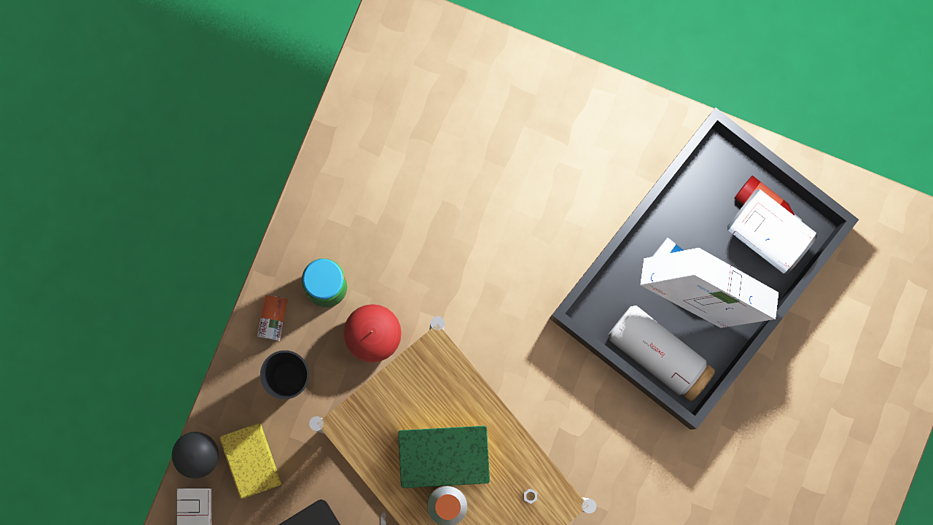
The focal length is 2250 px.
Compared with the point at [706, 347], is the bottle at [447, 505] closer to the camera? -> Yes.
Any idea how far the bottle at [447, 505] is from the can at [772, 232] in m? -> 0.77 m.
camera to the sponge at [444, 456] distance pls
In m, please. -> 2.75 m.
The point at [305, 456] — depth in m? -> 3.25 m.
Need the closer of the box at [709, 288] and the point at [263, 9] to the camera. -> The box at [709, 288].
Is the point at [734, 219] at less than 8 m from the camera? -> Yes.
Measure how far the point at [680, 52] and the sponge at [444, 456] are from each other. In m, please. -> 1.64 m.
